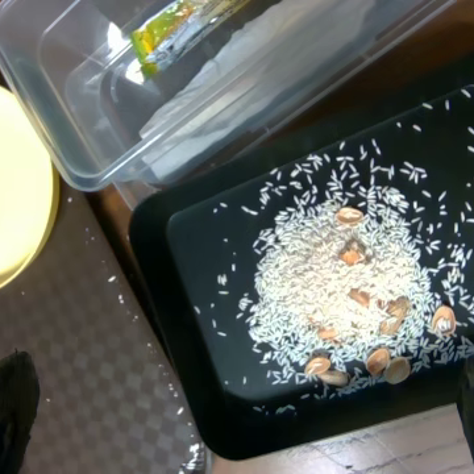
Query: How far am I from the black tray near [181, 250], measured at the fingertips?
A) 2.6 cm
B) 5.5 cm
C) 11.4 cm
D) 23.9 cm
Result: D)
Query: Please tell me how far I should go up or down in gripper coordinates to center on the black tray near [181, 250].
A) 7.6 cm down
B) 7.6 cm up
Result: A)
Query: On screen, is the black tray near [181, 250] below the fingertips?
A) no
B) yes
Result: A)
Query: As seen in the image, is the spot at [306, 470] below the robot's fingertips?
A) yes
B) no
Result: A)
